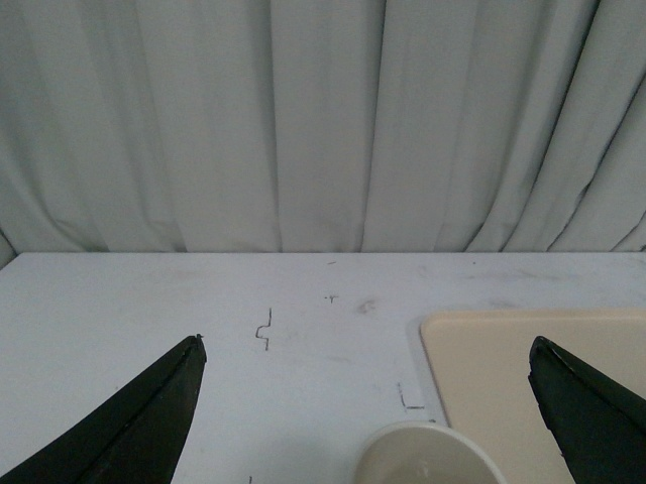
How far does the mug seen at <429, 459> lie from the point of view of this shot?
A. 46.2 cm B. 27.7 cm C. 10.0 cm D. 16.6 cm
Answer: B. 27.7 cm
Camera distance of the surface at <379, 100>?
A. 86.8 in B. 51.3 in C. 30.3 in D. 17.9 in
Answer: D. 17.9 in
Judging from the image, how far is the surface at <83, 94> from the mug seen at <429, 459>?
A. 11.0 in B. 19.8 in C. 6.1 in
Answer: B. 19.8 in
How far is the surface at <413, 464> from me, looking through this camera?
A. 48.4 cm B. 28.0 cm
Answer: B. 28.0 cm
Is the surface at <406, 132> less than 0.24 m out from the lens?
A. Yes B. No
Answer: B. No
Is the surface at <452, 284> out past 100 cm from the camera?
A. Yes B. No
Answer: B. No
